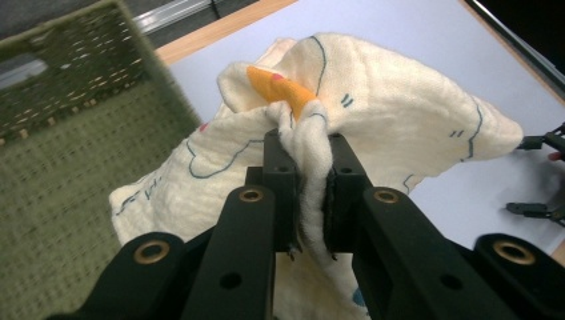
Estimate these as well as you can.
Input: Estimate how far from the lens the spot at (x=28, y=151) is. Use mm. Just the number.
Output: 324
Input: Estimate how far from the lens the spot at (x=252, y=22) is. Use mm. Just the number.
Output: 426
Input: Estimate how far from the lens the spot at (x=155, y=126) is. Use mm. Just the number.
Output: 353
